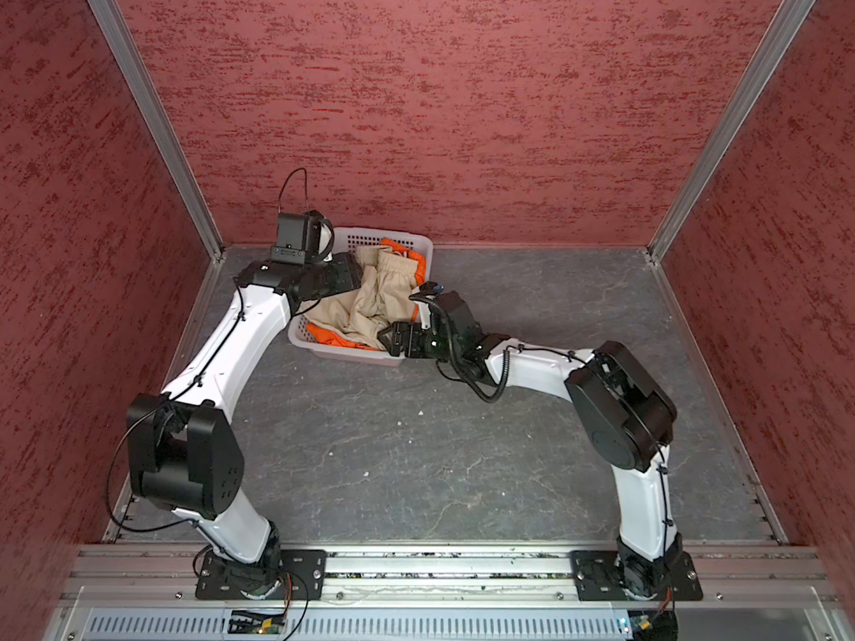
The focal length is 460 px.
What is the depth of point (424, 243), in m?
1.122
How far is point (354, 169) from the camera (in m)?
1.085
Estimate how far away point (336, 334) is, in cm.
93.6
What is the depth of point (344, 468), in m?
0.865
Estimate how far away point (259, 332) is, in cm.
54.7
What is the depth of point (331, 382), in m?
0.982
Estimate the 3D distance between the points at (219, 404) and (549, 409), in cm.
68.6
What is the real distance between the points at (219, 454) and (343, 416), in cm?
48.9
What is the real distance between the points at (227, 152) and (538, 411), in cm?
89.1
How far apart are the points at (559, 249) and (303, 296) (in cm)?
83.1
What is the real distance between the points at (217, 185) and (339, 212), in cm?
29.8
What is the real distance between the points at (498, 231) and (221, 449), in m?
0.937
